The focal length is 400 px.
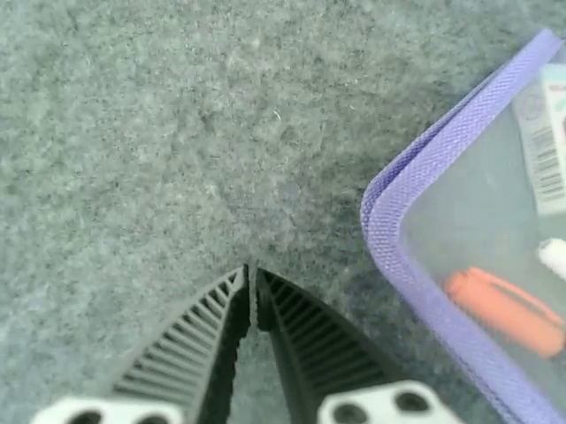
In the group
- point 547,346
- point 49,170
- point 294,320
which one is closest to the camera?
point 294,320

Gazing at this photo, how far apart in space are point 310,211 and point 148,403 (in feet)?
0.34

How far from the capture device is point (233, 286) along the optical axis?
11.7cm

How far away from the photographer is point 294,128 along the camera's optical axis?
0.17 meters

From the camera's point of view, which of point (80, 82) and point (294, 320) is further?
point (80, 82)

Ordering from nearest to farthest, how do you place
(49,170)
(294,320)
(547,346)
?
(294,320), (547,346), (49,170)

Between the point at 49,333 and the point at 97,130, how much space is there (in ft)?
0.27

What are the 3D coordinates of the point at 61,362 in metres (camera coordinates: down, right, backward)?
(0.054, -0.079, -0.143)

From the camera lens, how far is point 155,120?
0.17 meters

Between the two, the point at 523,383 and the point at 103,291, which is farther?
the point at 103,291

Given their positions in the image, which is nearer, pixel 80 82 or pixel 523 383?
pixel 523 383

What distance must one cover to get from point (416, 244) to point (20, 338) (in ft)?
0.49

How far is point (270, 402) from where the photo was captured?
143mm

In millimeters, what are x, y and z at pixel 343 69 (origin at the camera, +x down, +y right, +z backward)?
(-64, 28, -180)

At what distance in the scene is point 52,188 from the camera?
0.16 meters

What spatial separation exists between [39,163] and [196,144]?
0.06 meters

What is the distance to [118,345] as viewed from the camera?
0.14 metres

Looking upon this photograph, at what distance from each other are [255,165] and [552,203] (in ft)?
0.39

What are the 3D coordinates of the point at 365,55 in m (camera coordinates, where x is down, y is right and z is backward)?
(-0.072, 0.039, -0.182)

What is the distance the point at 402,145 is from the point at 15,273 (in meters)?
0.16

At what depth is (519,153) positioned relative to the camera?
161 mm

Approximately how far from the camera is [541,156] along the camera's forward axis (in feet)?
0.52

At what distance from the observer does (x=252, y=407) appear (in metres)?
0.14
